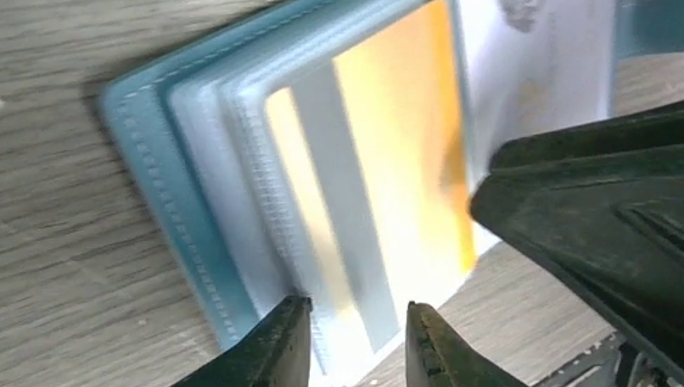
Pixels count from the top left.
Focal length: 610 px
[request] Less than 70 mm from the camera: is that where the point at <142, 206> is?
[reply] No
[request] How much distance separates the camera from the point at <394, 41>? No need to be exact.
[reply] That's 137 mm.
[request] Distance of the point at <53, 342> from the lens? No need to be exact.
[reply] About 131 mm from the camera.
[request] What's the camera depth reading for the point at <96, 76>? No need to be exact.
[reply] Estimated at 118 mm.
